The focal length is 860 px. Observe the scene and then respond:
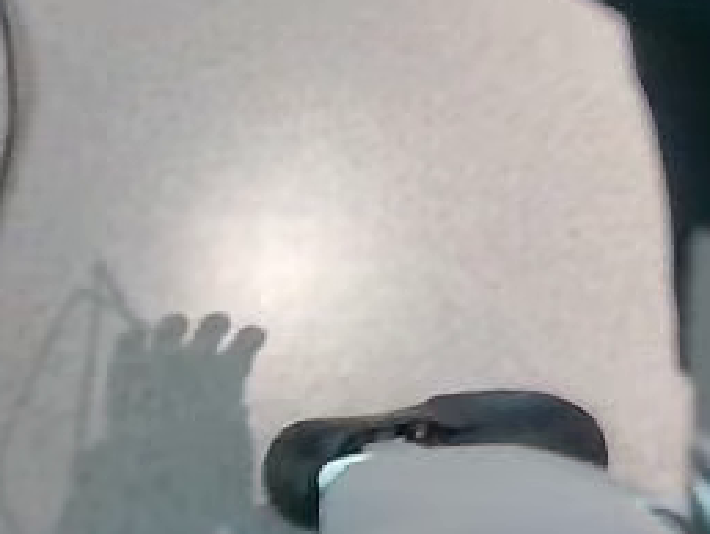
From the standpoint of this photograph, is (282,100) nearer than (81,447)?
No

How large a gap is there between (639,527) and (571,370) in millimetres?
265

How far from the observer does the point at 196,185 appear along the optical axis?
530mm

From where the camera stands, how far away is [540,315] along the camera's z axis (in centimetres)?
54.4

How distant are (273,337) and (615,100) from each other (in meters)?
0.282

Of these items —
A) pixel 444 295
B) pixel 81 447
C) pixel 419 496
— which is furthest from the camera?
pixel 444 295

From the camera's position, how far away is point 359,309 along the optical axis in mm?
527

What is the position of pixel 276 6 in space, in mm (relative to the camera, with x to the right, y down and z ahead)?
(-54, -177, 566)

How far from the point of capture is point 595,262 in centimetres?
55.6

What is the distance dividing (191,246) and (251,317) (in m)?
0.058

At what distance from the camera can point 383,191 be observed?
1.793ft

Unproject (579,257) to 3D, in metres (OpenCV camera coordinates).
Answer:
(0.142, -0.007, 0.556)

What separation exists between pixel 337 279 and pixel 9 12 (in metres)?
0.277

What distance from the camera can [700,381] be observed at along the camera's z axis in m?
0.089

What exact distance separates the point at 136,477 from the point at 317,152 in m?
0.225

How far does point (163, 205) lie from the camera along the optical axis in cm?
52.4

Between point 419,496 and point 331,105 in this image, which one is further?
point 331,105

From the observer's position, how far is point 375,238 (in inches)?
21.23

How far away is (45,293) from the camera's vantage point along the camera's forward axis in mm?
502

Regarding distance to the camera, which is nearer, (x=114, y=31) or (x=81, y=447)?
(x=81, y=447)

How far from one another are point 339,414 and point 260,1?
0.912 ft

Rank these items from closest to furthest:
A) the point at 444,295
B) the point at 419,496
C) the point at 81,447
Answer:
the point at 419,496
the point at 81,447
the point at 444,295

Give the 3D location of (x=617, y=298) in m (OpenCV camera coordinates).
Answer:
(0.165, 0.019, 0.554)
